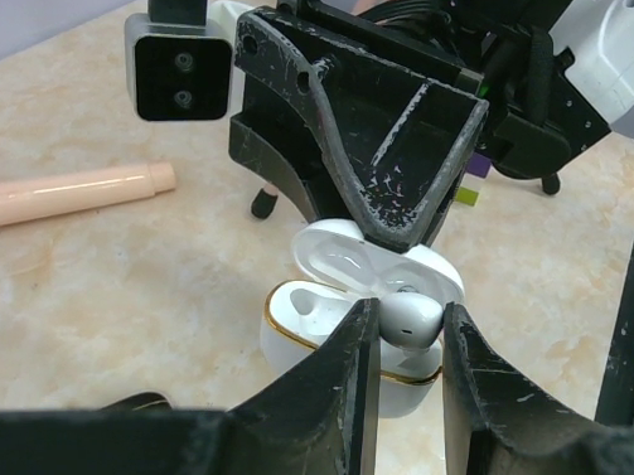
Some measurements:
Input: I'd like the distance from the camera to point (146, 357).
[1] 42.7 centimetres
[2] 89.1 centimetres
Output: 1
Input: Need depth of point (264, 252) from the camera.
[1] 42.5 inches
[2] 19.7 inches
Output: 2
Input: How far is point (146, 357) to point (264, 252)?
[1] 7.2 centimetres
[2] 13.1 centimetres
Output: 2
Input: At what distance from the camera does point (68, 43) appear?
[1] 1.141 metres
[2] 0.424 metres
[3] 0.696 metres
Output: 3
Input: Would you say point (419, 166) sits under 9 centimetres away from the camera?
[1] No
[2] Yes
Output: 1
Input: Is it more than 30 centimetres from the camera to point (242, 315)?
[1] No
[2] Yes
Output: 2
